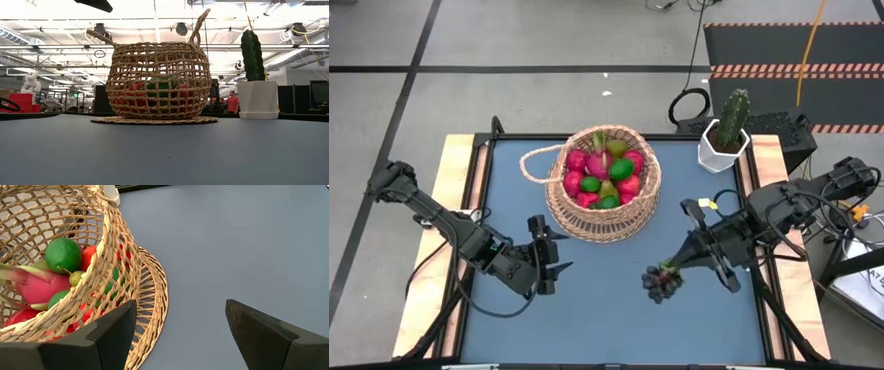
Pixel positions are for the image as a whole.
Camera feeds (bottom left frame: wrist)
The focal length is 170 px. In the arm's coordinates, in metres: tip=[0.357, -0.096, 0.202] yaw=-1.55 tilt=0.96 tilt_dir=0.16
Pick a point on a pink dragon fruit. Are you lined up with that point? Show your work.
Pink dragon fruit: at (38, 285)
Going straight down, the gripper lands at: (198, 358)
Error right in the picture ~ -0.270 m
Error up in the picture ~ 0.116 m
Picture right, in the arm's axes = (cos(yaw), sin(yaw)) = (cos(-1.55), sin(-1.55)) = (0.021, -1.000)
Picture up, in the arm's axes = (-sin(yaw), cos(yaw)) = (1.000, 0.021)
Move = error right * picture right + error up * picture up = -0.270 * (0.021, -1.000) + 0.116 * (1.000, 0.021) = (0.110, 0.272) m
New position = tip + move = (0.357, -0.096) + (0.110, 0.272) = (0.467, 0.176) m
Length of the move = sqrt(0.110**2 + 0.272**2) = 0.293 m
Lined up (within 0.02 m)? 0.293 >= 0.02, so no
